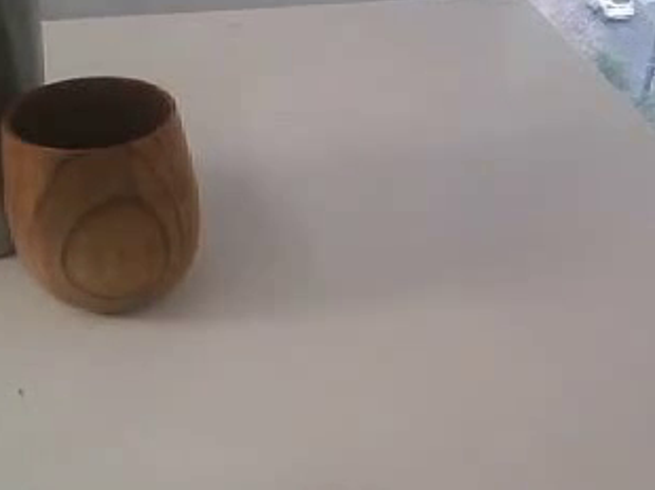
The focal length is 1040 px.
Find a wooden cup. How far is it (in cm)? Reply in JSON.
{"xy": [102, 191], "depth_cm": 38.2}
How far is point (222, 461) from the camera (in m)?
0.361
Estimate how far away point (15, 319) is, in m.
0.425
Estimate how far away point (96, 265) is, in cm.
40.0
